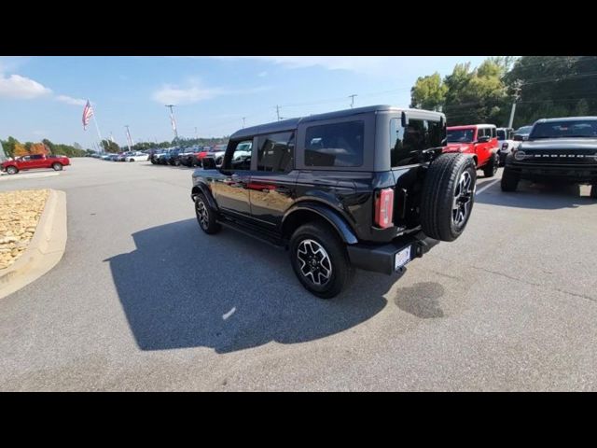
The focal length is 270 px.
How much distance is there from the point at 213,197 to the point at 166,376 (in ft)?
10.9

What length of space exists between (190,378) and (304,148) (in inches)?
94.1

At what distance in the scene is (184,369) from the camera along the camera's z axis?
215cm

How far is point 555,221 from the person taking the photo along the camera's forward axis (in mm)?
4934

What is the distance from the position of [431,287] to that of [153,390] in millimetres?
2826

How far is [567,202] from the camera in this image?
6184 mm

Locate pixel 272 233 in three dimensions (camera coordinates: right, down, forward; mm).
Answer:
(-351, 134, 3707)

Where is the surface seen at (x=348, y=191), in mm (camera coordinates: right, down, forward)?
(468, -302, 2543)

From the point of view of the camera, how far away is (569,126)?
716 centimetres

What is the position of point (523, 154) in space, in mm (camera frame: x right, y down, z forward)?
(5521, -1703, 6648)

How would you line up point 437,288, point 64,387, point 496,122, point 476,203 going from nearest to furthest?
point 64,387
point 437,288
point 476,203
point 496,122

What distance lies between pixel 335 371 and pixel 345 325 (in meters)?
0.57

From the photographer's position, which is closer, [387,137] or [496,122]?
[387,137]

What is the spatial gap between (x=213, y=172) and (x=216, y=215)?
0.77 meters

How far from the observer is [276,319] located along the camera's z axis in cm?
269

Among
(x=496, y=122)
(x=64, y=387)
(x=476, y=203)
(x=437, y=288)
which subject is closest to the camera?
(x=64, y=387)

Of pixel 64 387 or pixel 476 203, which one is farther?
pixel 476 203

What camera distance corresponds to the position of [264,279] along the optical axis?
3467 mm

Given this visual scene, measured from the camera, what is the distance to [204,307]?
296cm

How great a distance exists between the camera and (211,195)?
495 centimetres

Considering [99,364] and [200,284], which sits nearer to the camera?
[99,364]

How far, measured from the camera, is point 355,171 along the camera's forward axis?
2.52m

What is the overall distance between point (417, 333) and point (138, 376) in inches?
91.2
